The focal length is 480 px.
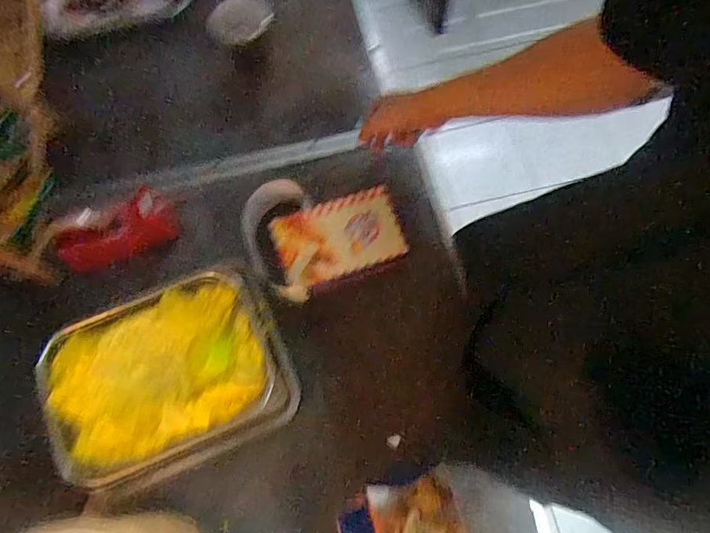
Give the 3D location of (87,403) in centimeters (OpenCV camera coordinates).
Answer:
(-35.6, 18.2, 63.7)

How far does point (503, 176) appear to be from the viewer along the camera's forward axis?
58.6 cm

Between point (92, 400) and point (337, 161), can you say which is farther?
point (337, 161)

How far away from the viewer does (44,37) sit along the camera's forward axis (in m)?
0.78

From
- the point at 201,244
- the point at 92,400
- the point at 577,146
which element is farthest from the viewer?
the point at 201,244

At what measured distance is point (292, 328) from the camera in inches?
26.93

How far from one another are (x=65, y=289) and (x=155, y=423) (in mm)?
240

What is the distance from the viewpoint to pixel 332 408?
67.6 centimetres

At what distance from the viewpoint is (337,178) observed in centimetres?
80.2

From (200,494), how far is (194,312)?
0.25 metres

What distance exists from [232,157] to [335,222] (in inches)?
9.59

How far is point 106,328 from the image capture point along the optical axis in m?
0.66

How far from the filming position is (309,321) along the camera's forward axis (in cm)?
68.7

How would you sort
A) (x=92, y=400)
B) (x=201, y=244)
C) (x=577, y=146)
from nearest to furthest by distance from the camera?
1. (x=577, y=146)
2. (x=92, y=400)
3. (x=201, y=244)

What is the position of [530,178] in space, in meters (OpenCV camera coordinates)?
(0.207, -0.104, 0.566)

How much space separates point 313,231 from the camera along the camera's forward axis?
690 millimetres

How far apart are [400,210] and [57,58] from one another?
613mm

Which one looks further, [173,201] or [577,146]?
[173,201]

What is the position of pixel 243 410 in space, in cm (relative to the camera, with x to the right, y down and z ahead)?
(-15.1, 19.5, 64.8)

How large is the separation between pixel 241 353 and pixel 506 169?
0.43 meters

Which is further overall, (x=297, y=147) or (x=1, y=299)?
(x=297, y=147)

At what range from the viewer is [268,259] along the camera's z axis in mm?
685

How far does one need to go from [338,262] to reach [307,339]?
119mm
